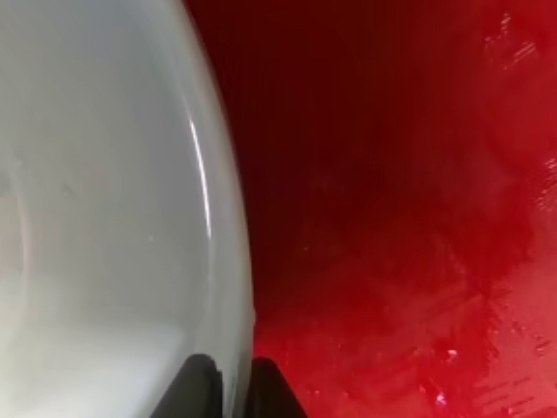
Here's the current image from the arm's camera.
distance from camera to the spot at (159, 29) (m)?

0.093 m.

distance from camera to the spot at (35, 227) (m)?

0.111 m.

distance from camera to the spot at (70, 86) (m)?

0.100 m.

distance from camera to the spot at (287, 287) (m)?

0.104 m.

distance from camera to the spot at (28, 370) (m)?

0.123 m.

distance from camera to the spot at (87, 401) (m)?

0.122 m.

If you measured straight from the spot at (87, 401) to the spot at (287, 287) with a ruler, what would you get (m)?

0.049 m.

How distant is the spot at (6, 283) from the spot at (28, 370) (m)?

0.019 m.

